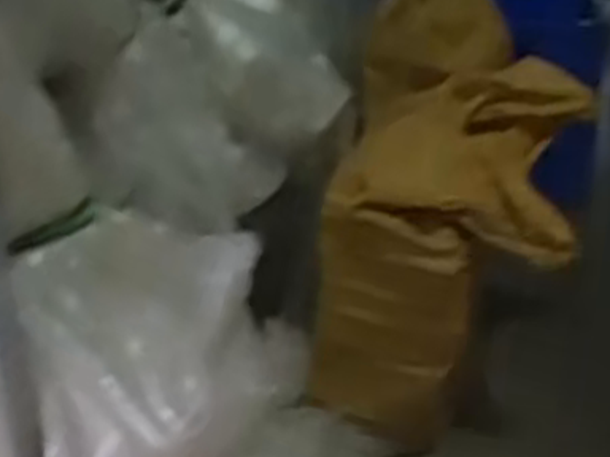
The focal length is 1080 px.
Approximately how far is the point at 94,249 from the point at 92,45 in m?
0.268

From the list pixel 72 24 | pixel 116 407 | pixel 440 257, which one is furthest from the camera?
pixel 440 257

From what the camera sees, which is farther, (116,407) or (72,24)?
(72,24)

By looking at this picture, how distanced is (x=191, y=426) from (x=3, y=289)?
236 millimetres

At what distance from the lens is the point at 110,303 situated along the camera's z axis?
1.149 metres

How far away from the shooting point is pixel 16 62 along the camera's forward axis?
3.971 ft

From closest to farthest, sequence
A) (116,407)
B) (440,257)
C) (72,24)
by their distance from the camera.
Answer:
(116,407) < (72,24) < (440,257)

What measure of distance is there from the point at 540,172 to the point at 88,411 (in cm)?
108.6

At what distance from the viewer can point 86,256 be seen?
1152 millimetres

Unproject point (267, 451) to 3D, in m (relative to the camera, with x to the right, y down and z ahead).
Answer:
(-0.051, 0.307, 1.477)

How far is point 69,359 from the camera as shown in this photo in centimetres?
111.2

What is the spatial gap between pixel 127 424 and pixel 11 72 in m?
0.416

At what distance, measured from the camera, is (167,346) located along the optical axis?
45.03 inches

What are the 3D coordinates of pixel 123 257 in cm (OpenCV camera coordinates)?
(-19.5, 3.2, 116.0)

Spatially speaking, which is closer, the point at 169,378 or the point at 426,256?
the point at 169,378

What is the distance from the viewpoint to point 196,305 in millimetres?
1168

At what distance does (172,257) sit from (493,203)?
0.715 m

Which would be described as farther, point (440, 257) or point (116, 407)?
point (440, 257)

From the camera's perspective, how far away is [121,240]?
115.5 centimetres

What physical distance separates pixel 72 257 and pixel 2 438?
0.201m

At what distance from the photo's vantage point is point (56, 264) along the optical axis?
44.92 inches

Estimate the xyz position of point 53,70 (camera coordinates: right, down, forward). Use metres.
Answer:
(-0.305, -0.191, 1.325)

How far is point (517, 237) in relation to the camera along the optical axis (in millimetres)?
1550
